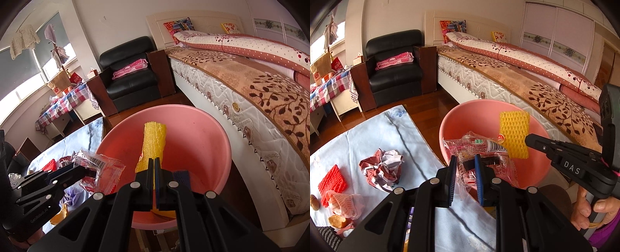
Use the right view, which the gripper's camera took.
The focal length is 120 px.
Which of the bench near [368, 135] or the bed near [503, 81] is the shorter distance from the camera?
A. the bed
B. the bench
B
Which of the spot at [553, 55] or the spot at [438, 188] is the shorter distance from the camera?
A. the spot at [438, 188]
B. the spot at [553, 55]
A
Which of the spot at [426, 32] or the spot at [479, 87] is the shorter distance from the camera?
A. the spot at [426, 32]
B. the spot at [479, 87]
B
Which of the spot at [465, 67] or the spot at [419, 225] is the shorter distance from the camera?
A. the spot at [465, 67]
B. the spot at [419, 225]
B
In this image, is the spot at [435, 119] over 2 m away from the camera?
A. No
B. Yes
A
